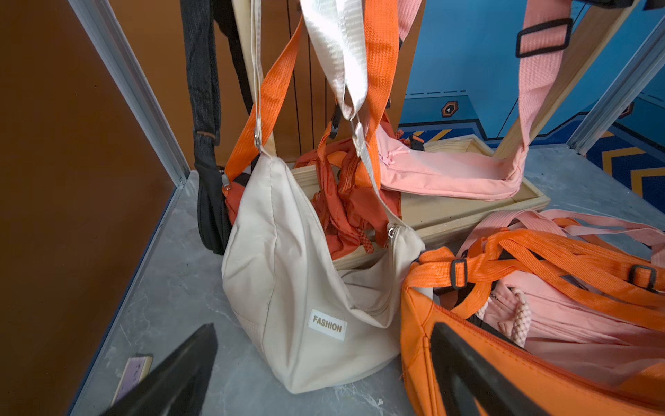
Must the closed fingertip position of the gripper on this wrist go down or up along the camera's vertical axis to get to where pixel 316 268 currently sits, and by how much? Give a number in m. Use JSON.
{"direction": "down", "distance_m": 0.030}

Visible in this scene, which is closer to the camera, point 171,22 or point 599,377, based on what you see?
point 599,377

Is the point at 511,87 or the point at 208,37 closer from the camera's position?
the point at 208,37

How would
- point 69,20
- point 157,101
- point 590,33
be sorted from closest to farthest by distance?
1. point 590,33
2. point 69,20
3. point 157,101

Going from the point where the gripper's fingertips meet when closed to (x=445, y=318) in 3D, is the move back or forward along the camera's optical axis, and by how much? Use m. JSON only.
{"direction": "forward", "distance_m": 0.141}

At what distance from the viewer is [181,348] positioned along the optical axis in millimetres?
76

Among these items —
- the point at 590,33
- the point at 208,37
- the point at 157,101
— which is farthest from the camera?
the point at 157,101

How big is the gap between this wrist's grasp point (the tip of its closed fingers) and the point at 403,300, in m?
0.188

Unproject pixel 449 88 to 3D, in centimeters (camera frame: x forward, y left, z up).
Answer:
(59.1, -31.4, 27.6)

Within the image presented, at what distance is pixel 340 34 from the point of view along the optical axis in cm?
20.6

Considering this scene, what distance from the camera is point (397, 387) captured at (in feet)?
1.042

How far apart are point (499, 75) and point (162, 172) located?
2.915 ft

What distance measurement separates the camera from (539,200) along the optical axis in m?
0.479

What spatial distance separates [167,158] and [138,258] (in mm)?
245

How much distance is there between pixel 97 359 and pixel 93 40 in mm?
508

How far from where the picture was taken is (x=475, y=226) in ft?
1.476

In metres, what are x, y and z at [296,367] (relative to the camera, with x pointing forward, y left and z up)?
(0.299, 0.037, -0.197)

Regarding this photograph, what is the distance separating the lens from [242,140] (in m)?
0.283

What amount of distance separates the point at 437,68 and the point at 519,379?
577mm

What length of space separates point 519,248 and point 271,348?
1.323 ft

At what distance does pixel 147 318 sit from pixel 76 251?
14.6cm

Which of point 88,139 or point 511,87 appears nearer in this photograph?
point 88,139

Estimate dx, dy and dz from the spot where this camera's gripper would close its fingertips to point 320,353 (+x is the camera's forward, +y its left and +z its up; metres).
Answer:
(0.224, 0.007, -0.141)

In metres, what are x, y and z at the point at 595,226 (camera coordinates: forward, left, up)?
(0.464, -0.539, -0.041)

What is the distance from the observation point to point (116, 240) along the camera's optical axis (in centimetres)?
44.2

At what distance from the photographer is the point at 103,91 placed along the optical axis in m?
0.439

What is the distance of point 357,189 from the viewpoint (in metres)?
0.334
